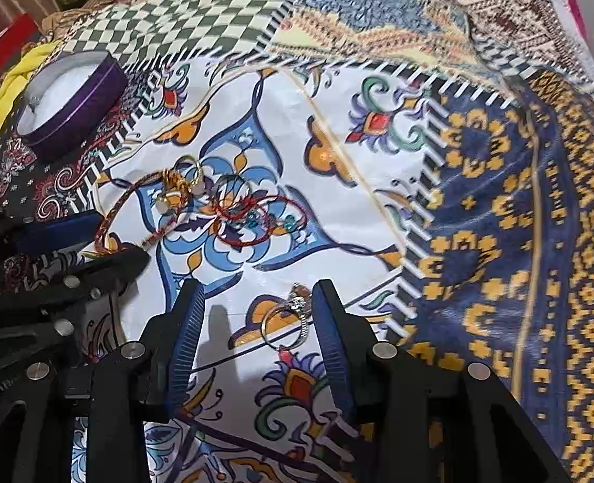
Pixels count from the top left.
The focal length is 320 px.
Prompt: For the point at (497, 17) and the point at (465, 295), how much farther from the camera is the first?
Response: Roughly 20.4 cm

Prompt: I want to know how far the point at (178, 51) is from the camera.
Response: Roughly 19.5 cm

Prompt: What distance is the point at (312, 477) from the camera at?
Response: Roughly 10.0 cm

